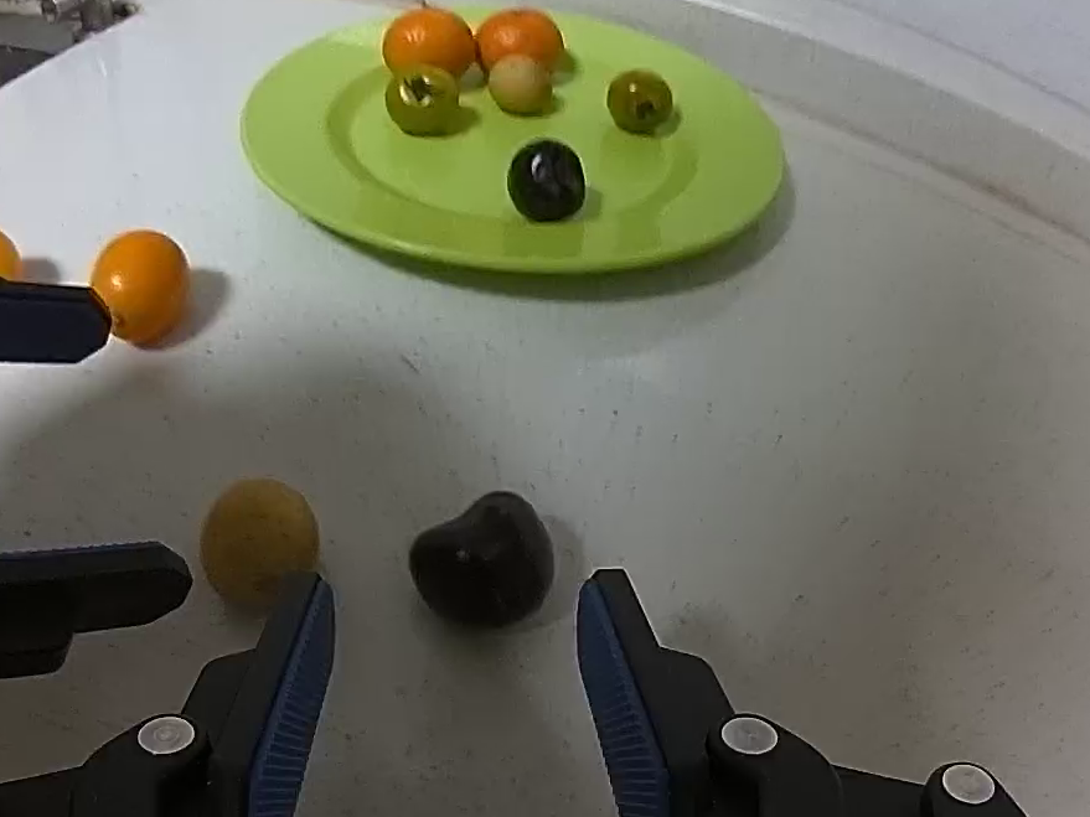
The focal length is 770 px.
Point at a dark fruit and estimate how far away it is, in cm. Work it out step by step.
Position in the image: (482, 557)
Endpoints: (426, 603), (547, 531)
Apparent size = sqrt((547 - 426)^2 + (603 - 531)^2) = 141 px
Physical size: about 3.0 cm
Depth = focal length * physical size / apparent size = 770 * 3.0 / 141 = 16.4 cm
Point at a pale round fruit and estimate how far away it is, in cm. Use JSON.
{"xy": [522, 83], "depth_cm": 30.2}
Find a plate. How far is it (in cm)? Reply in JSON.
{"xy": [706, 228], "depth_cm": 24.1}
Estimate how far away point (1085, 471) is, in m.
0.197
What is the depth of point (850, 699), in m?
0.153
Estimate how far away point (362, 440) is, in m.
0.203
